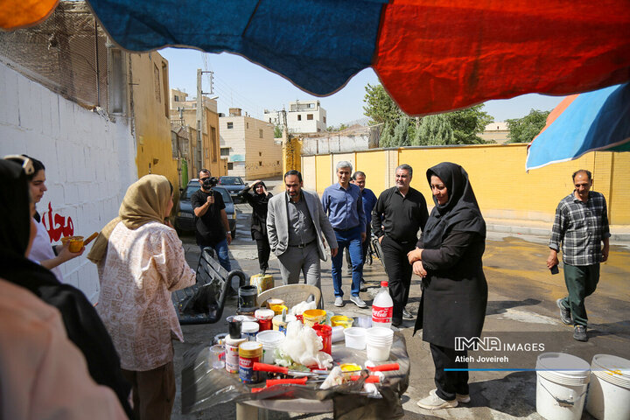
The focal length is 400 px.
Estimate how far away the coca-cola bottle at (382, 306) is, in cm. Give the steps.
Edge pixels: (383, 280), (381, 326)
True size ≈ 32.1 cm
Size in the image = √((383 - 381)² + (326 - 280)²) = 46 px
Depth = focal length × true size / size in the image = 400 × 32.1 / 46 = 279.1 cm
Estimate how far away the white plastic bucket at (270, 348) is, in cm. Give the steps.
Edge pixels: (270, 330), (270, 364)
True size ≈ 20.0 cm
Size in the image = 364 - 330 = 34 px
Depth = focal length × true size / size in the image = 400 × 20.0 / 34 = 235.3 cm
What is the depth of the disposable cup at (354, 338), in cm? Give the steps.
Edge pixels: (354, 326), (354, 349)
True size ≈ 14.2 cm
Size in the image = 349 - 326 = 23 px
Depth = focal length × true size / size in the image = 400 × 14.2 / 23 = 247.0 cm
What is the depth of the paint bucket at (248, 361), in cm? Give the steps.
Edge pixels: (250, 341), (250, 383)
True size ≈ 22.9 cm
Size in the image = 383 - 341 = 42 px
Depth = focal length × true size / size in the image = 400 × 22.9 / 42 = 218.1 cm
